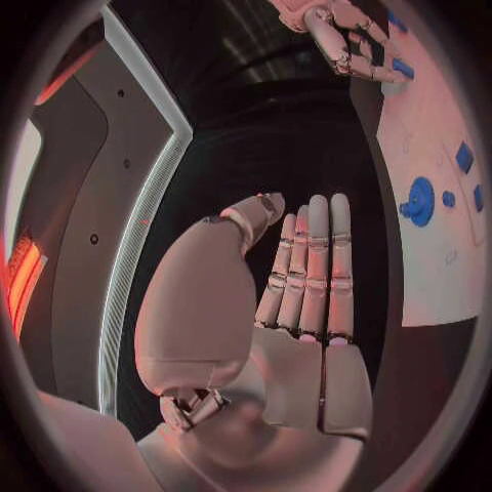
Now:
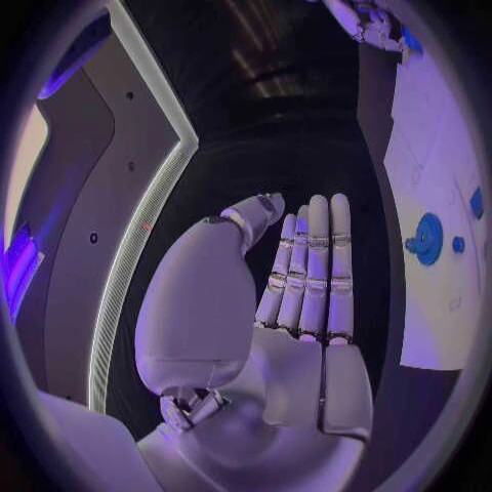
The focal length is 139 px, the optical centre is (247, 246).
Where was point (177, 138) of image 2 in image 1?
[171, 131]
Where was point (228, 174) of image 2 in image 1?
[224, 161]
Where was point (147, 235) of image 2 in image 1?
[146, 230]
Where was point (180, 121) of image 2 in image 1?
[173, 113]
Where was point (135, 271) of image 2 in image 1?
[137, 266]
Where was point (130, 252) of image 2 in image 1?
[131, 248]
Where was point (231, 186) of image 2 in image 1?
[227, 172]
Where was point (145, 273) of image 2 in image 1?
[147, 267]
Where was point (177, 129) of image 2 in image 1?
[171, 121]
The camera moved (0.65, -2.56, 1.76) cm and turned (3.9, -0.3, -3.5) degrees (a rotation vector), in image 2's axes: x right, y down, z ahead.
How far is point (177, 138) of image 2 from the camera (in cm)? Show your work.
Match in image 1: (171, 131)
Lens distortion: too large to triangulate
Estimated depth ≈ 140.4 cm
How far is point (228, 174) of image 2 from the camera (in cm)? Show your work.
Match in image 1: (224, 161)
Lens distortion: too large to triangulate
Estimated depth ≈ 107.8 cm
